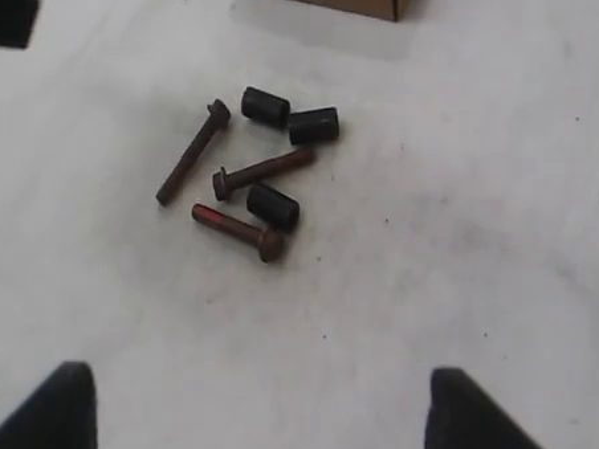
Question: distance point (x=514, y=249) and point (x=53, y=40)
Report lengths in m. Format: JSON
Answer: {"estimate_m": 0.40}

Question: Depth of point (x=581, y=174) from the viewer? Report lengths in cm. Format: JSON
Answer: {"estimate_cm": 39}

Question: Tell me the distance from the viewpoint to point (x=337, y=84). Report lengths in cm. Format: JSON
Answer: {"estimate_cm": 46}

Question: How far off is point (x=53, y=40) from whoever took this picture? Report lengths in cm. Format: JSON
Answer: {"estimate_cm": 55}

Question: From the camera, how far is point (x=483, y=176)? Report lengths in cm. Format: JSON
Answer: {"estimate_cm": 40}

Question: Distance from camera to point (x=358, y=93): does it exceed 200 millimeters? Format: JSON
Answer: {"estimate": true}

